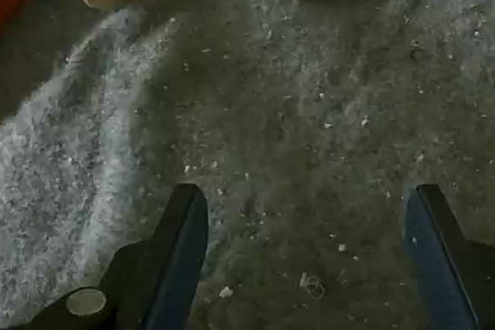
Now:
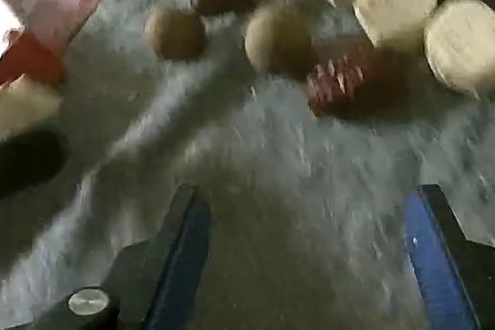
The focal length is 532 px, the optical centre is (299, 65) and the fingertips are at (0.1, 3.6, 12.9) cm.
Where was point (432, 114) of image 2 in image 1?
out of view
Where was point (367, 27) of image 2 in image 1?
out of view
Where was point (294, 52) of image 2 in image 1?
out of view
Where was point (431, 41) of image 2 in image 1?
out of view
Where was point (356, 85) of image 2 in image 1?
out of view
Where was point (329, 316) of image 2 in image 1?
[279, 154]
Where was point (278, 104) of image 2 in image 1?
out of view
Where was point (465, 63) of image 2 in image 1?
out of view
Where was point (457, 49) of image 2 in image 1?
out of view
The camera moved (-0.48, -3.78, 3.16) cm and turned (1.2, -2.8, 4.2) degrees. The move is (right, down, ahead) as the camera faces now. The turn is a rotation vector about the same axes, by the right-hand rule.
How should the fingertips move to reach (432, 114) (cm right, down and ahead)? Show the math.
Same point in image 1: out of view, so can't triangulate
Depth ≈ 15.4 cm
Right of the camera ≈ 4.0 cm
Down from the camera ≈ 1.4 cm
Offset = (right, down, depth) - fingertips = (4.0, 1.4, 15.4) - (0.1, 3.6, 12.9) = (3.9, -2.2, 2.5) cm
Between the fingers? no
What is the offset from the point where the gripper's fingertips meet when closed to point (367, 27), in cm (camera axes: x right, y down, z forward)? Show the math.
Same point in image 1: out of view, so can't triangulate
Depth ≈ 16.4 cm
Right of the camera = (x - centre x) * depth / focal length = (367 - 299) * 16.4 / 532 = 2.1 cm
Down from the camera = (y - centre y) * depth / focal length = (27 - 65) * 16.4 / 532 = -1.2 cm
Offset = (right, down, depth) - fingertips = (2.1, -1.2, 16.4) - (0.1, 3.6, 12.9) = (2.0, -4.8, 3.5) cm
Between the fingers? no
